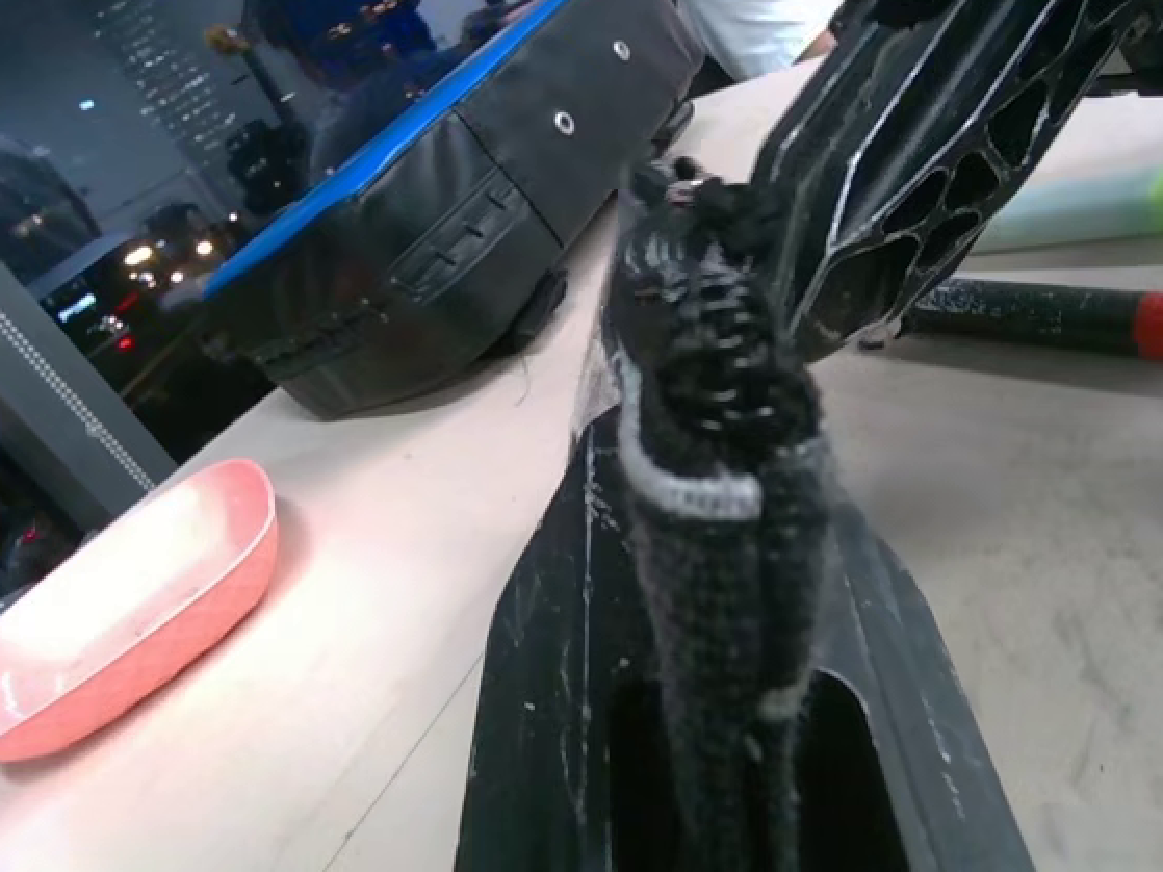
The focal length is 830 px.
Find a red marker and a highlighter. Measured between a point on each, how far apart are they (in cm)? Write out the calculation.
Red marker: at (1099, 317), depth ≈ 22.9 cm
Highlighter: at (1161, 196), depth ≈ 26.0 cm
Difference in the image plane ≈ 5.6 cm
Depth difference = 26.0 − 22.9 = 3.1 cm
Distance = √(difference in the image plane² + depth difference²) = √(5.6² + 3.1²) = 6.4 cm
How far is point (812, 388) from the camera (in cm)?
5.8
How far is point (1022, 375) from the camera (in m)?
0.239
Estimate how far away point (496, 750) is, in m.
0.060
